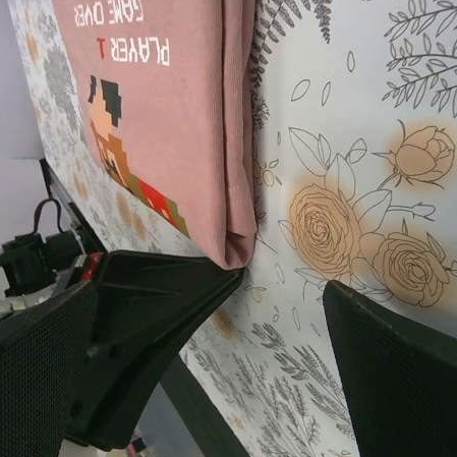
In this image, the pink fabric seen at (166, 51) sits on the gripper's left.
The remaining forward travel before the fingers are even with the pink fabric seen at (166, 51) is 11 cm.
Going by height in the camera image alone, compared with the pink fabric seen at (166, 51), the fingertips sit lower.
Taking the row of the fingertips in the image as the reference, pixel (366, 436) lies below it.
